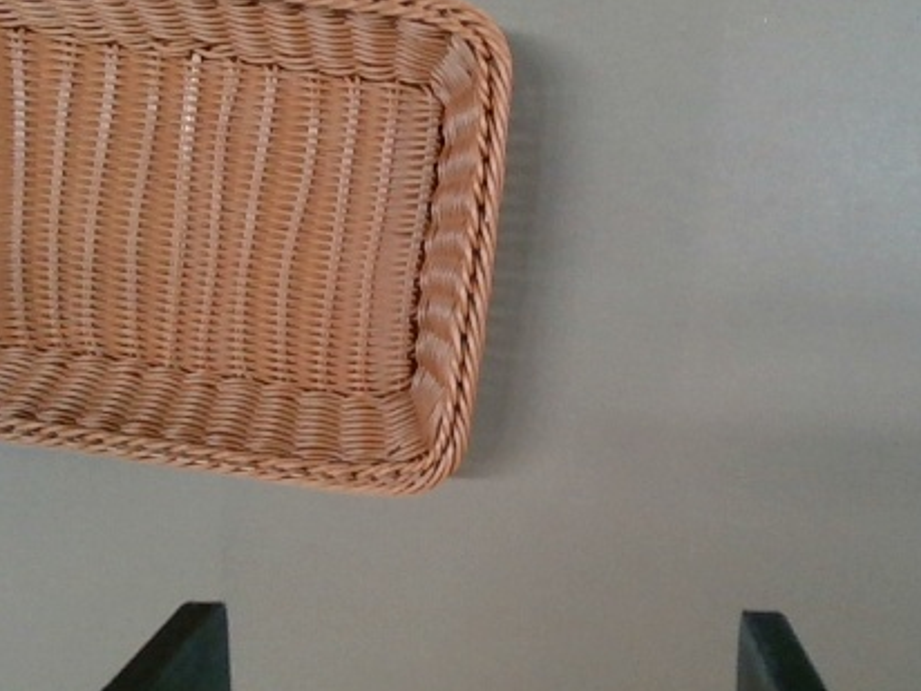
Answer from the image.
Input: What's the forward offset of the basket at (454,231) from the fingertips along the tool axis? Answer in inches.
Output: I'd say 11.2 in.
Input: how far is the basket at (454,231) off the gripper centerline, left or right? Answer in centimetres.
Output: 3.3 cm to the left or so.
